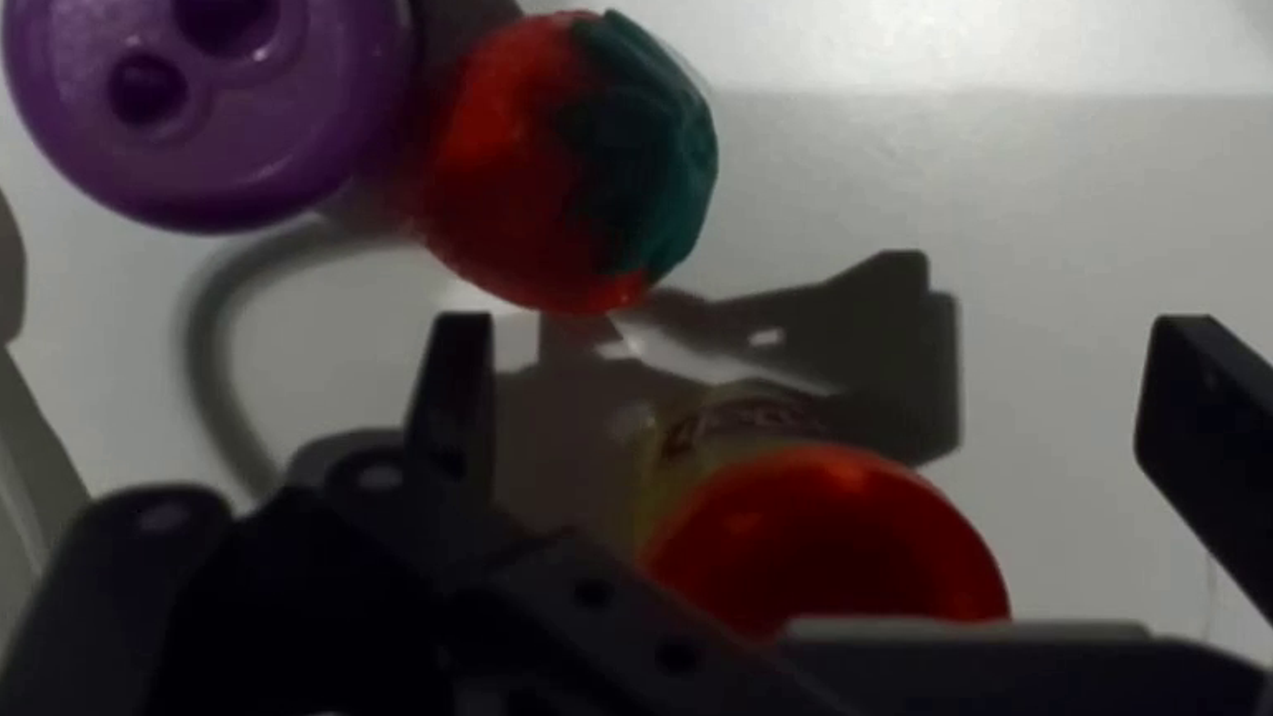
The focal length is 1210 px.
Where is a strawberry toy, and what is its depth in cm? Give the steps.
Location: (564, 169)
Endpoints: (524, 307), (619, 12)
Apparent span = √((619 − 524)² + (307 − 12)²) = 310 px
Physical span ≈ 4.2 cm
Distance from the camera = focal length × physical span / apparent span = 1210 × 4.2 / 310 = 16.4 cm
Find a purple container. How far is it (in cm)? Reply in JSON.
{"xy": [207, 32], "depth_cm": 13.4}
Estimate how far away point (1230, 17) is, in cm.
20.3
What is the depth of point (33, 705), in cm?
8.6
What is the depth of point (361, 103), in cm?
13.7
